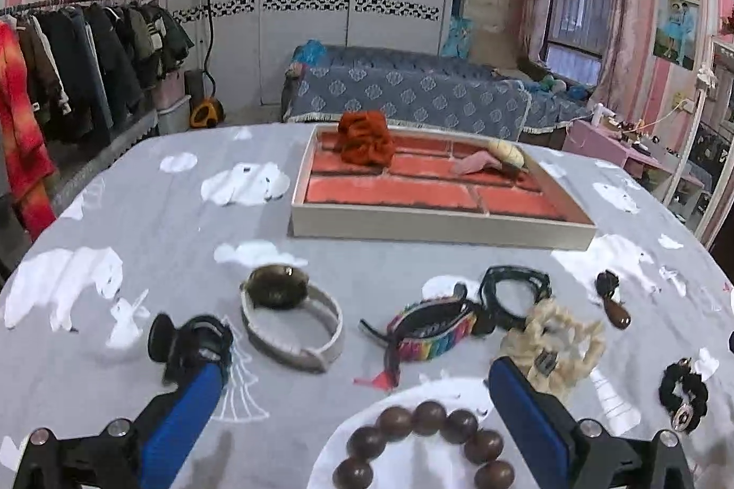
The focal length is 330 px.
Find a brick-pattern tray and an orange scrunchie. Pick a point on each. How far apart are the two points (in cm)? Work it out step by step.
Brick-pattern tray: at (415, 198), depth ≈ 36.8 cm
Orange scrunchie: at (365, 141), depth ≈ 41.7 cm
Gap across the image ≈ 10.4 cm
Depth gap = 41.7 - 36.8 = 4.9 cm
Total distance = √(gap across the image² + depth gap²) = √(10.4² + 4.9²) = 11.5 cm
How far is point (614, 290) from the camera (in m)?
0.254
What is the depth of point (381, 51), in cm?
283.1
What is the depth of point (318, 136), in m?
0.471
